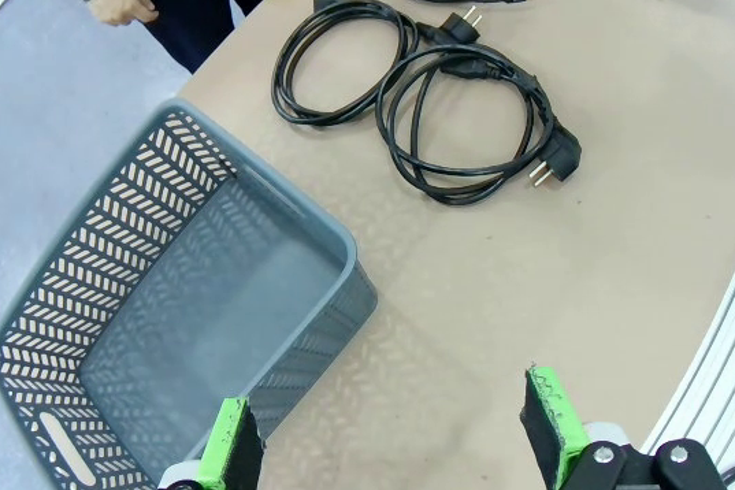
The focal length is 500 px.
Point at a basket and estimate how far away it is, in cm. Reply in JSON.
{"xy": [197, 284], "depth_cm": 45.6}
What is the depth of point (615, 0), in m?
0.465
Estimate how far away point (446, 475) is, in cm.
36.8
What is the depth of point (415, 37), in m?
0.484
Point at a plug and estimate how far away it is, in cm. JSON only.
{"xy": [559, 153], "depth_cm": 39.0}
